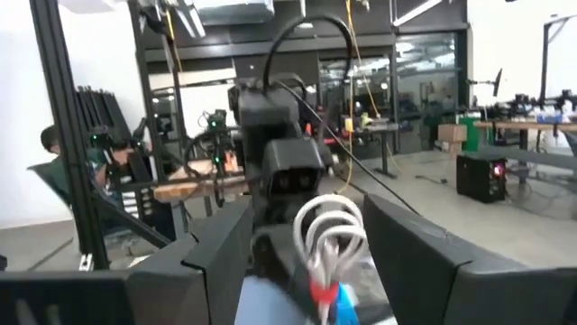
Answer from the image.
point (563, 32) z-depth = 10 feet
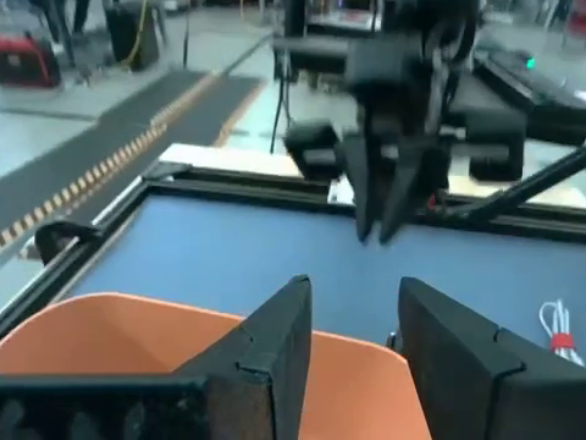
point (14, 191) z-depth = 7 feet
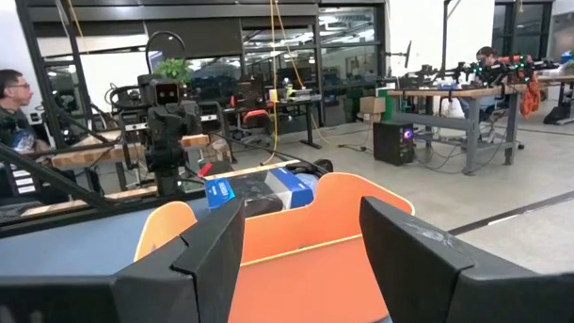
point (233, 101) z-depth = 14 feet
